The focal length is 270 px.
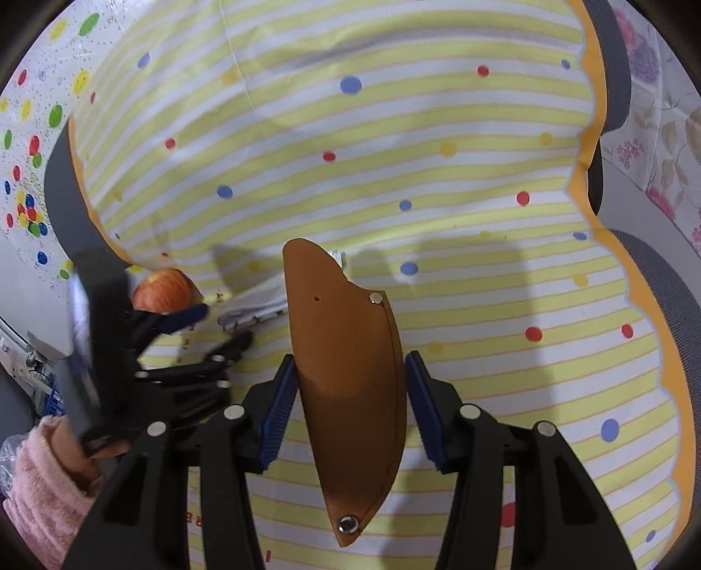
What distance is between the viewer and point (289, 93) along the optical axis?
0.495ft

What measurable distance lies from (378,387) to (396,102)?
186 millimetres

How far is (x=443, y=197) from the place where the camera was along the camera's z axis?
8.76 inches

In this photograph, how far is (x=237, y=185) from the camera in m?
0.204

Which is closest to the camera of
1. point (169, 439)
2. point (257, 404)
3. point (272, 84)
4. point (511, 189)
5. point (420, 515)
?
point (169, 439)

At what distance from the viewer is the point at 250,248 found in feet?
0.871

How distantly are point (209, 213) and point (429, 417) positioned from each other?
0.799 feet

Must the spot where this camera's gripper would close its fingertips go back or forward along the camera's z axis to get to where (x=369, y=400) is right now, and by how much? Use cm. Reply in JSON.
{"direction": "back", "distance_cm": 2.2}

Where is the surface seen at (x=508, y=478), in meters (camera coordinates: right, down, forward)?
(0.086, 0.098, 0.102)

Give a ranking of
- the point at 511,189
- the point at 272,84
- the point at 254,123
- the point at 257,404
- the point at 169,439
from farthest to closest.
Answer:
1. the point at 511,189
2. the point at 254,123
3. the point at 272,84
4. the point at 257,404
5. the point at 169,439

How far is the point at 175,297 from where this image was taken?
0.920ft

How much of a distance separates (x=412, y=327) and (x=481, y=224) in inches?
4.89

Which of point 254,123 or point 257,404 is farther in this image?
point 254,123

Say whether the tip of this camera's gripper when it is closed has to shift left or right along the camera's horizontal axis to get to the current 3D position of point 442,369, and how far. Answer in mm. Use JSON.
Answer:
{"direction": "right", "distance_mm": 56}

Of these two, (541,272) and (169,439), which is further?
(541,272)

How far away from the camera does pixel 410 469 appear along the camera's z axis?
0.123m

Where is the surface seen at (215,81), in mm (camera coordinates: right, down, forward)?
(-102, -162, 136)

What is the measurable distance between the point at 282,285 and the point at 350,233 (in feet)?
0.266

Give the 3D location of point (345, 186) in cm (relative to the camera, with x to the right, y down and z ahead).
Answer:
(-0.3, -9.2, 21.4)

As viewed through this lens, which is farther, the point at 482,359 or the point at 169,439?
the point at 482,359

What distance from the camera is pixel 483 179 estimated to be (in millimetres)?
202

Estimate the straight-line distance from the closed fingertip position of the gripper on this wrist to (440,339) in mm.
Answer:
73

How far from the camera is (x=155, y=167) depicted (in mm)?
179

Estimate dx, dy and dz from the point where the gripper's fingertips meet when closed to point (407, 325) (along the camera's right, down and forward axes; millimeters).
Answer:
(39, -16, 57)

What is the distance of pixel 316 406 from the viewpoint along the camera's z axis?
0.105 meters

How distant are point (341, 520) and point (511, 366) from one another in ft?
0.425
